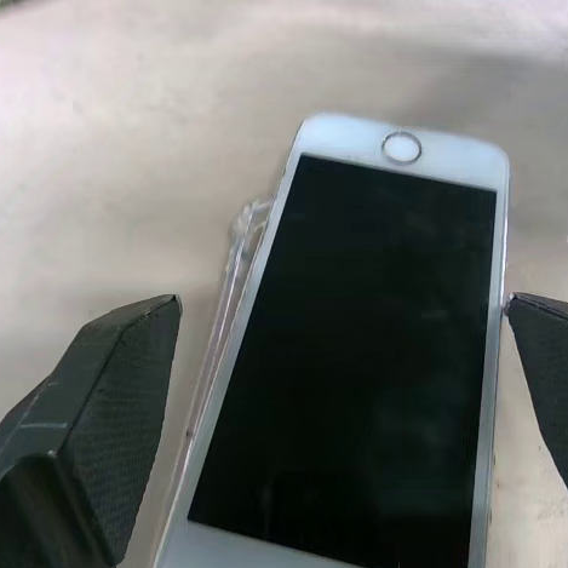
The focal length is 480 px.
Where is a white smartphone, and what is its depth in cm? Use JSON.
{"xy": [338, 465], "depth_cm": 8.9}
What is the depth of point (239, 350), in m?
0.100
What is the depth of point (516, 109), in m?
0.157
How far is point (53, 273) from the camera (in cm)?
12.5
